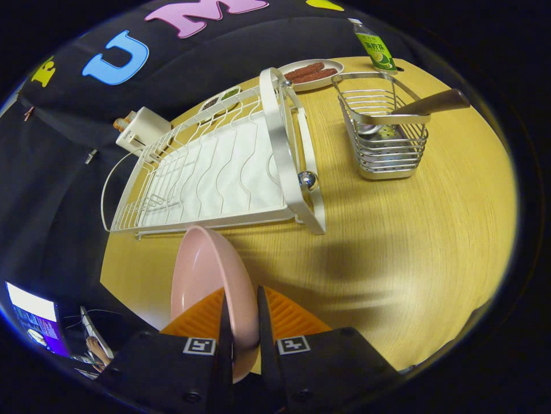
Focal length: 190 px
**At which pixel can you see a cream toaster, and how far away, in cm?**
I'd need a view that shows the cream toaster, and this one doesn't.

**How far back from the lens is the point at [311, 79] (cm)? Reply in plain English.**
It's roughly 31.0 cm from the lens.

**I'd like the distance from the camera to the point at [283, 269]. Use cm. Reply in plain English.**
Maybe 18.3 cm.

**Can the camera see the dish rack right now? (Y/N)**
Y.

**Locate the round chrome knob and estimate the distance from the camera (cm).**
[308, 180], 16.0 cm

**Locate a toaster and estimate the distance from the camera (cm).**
I can't spot any toaster.

